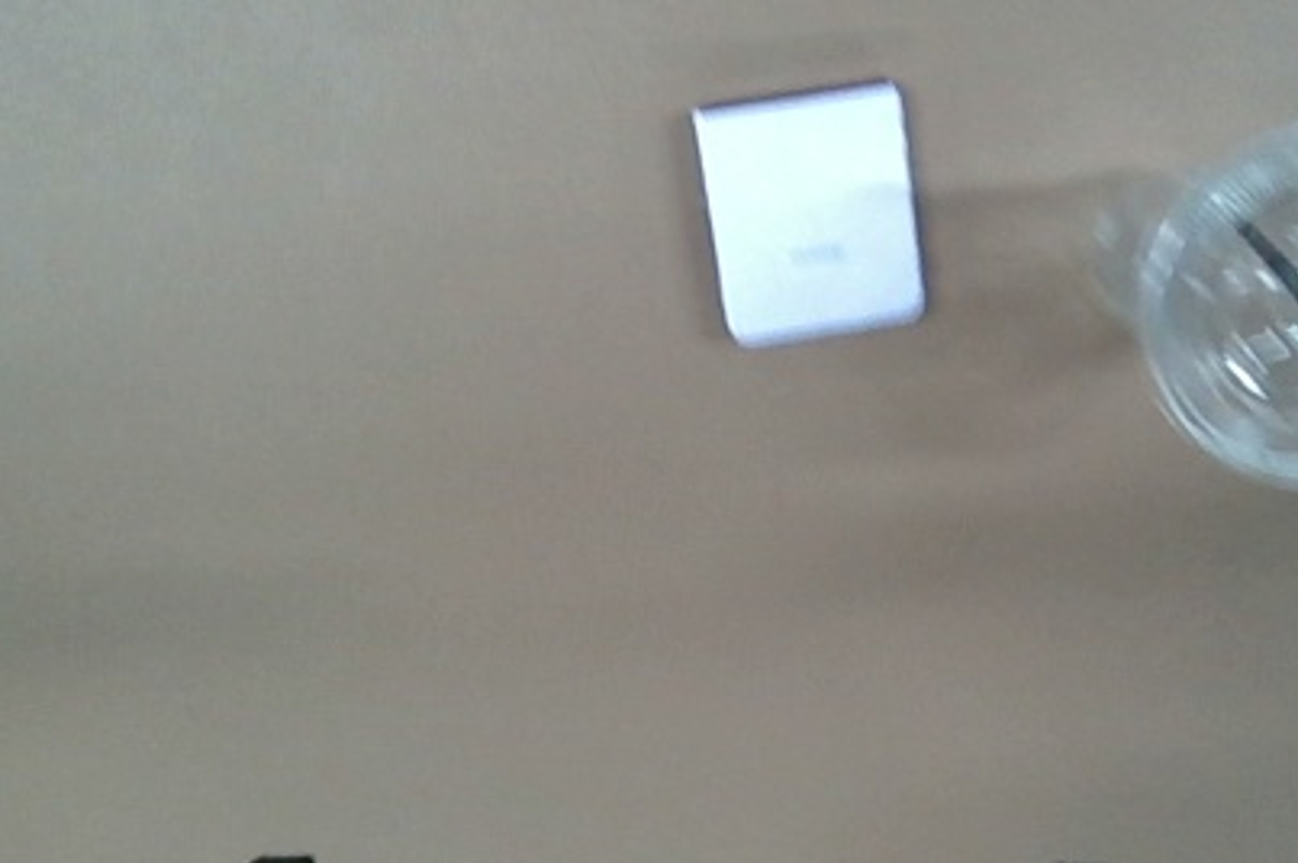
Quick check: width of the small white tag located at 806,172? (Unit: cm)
about 7.5 cm
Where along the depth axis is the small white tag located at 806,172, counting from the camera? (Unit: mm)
about 459 mm
